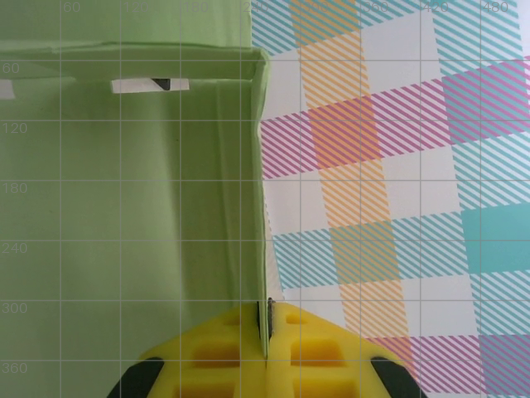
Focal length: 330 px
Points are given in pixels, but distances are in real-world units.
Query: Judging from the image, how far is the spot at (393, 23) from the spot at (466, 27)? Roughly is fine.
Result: 9 centimeters
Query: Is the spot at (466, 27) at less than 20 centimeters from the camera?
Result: No
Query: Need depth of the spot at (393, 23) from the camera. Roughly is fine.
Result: 42 centimeters
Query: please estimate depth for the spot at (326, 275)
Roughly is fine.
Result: 49 centimeters
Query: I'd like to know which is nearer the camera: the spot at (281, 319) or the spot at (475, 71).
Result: The spot at (281, 319)
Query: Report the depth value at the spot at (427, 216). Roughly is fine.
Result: 44 centimeters
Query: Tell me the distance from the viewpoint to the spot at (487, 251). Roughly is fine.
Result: 43 centimeters
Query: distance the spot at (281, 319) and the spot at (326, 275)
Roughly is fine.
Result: 43 centimeters
